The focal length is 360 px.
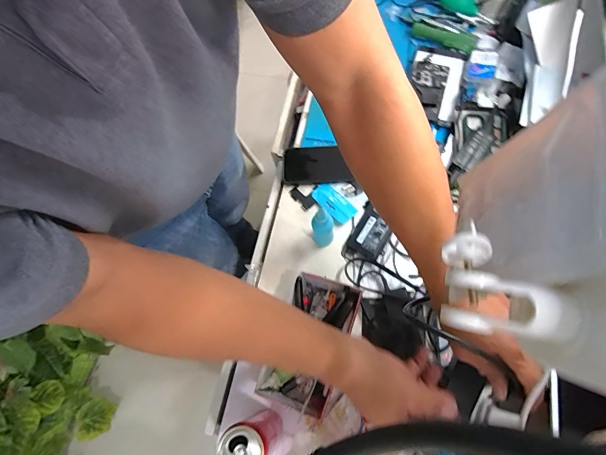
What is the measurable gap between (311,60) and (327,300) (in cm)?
35.7

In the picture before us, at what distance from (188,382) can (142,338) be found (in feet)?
4.181

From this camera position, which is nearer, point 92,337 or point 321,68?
point 321,68

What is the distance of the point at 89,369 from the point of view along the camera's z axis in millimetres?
1309

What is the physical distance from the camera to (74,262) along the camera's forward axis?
28.4cm

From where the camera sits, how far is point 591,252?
0.153m

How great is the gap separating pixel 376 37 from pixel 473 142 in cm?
37.0

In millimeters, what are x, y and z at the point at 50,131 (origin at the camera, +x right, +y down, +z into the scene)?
(-153, -59, 226)

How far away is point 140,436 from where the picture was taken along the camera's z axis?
1241 mm

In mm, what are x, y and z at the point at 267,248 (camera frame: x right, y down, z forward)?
(-63, 38, 648)

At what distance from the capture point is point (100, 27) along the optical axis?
21.8 cm

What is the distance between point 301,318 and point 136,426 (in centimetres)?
119.2

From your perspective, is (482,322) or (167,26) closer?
(482,322)

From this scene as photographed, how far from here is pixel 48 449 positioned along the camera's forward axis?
1.068 m

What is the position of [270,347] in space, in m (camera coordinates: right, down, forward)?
(-0.031, 0.115, 0.345)

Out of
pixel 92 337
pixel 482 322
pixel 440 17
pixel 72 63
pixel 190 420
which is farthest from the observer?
pixel 190 420

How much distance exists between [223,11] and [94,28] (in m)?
0.127

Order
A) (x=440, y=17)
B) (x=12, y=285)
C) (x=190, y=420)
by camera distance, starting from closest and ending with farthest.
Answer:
(x=12, y=285)
(x=440, y=17)
(x=190, y=420)

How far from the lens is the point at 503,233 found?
0.690 ft

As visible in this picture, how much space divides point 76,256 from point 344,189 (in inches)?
17.97

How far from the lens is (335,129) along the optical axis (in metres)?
0.376

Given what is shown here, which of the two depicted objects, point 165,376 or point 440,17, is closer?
point 440,17

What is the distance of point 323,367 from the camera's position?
1.105 feet
